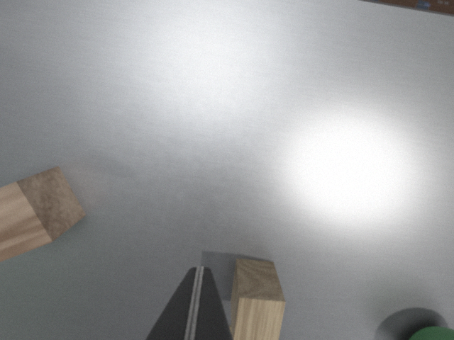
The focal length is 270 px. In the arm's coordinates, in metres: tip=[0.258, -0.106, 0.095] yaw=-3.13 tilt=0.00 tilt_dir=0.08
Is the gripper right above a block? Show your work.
Block: pixel (256, 301)
Going straight down, the gripper lands at: (211, 200)
Error right in the image ~ 0.029 m
Error up in the image ~ -0.048 m
Image right, in the arm's axes = (cos(yaw), sin(yaw)) = (cos(-3.13), sin(-3.13)) = (-1.000, -0.012)
Image up, in the arm's axes = (-sin(yaw), cos(yaw)) = (0.012, -1.000)
Move = error right * image right + error up * image up = 0.029 * (-1.000, -0.012) + (-0.048) * (0.012, -1.000) = (-0.030, 0.048) m
New position = tip + move = (0.258, -0.106) + (-0.030, 0.048) = (0.228, -0.058) m
Distance to move = sqrt((-0.030)**2 + 0.048**2) = 0.057 m
Lined up (within 0.02 m)? 0.057 >= 0.02, so no
